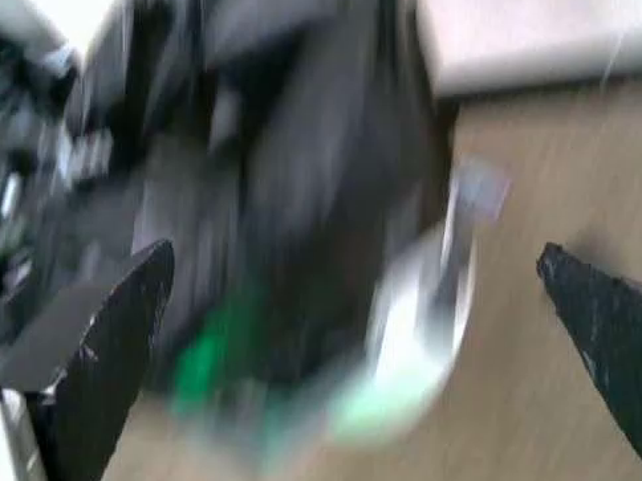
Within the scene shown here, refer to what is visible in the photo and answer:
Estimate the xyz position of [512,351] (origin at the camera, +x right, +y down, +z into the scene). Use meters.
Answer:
(0.206, 0.090, 0.466)

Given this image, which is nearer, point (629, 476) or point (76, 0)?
point (629, 476)

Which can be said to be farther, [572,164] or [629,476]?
[572,164]

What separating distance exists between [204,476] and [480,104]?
0.52 m

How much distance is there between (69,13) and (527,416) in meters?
0.75

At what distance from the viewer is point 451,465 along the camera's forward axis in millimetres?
439

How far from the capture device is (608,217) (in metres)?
0.49

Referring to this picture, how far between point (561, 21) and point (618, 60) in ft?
0.26

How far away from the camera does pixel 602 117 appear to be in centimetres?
53.7

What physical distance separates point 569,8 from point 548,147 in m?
0.13

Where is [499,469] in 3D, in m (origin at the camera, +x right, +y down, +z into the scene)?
(0.174, 0.168, 0.421)

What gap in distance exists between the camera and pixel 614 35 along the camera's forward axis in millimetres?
476

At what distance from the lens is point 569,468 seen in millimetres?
400

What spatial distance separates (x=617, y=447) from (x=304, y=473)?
0.31 m

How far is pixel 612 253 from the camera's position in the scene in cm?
46.8

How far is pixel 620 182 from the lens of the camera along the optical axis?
0.50 meters

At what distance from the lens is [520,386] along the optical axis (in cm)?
44.8

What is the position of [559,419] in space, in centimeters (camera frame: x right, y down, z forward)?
(23.2, 13.1, 42.2)

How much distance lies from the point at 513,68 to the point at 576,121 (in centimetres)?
9.7

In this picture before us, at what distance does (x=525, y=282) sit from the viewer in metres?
0.49
